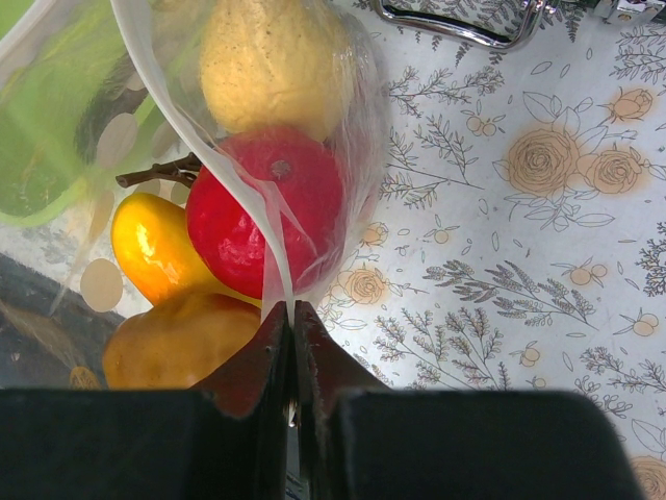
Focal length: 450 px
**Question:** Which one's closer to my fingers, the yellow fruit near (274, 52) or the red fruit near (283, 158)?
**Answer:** The red fruit.

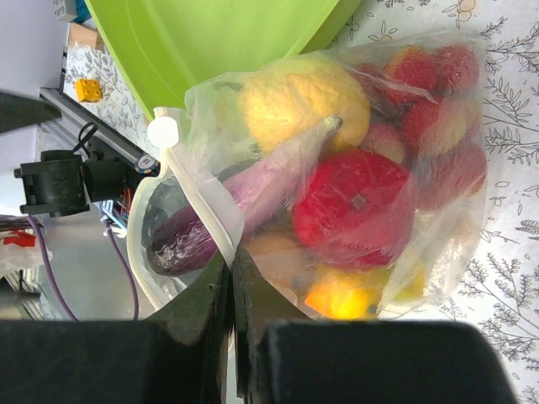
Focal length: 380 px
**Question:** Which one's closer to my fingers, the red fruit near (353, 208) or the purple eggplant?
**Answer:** The purple eggplant.

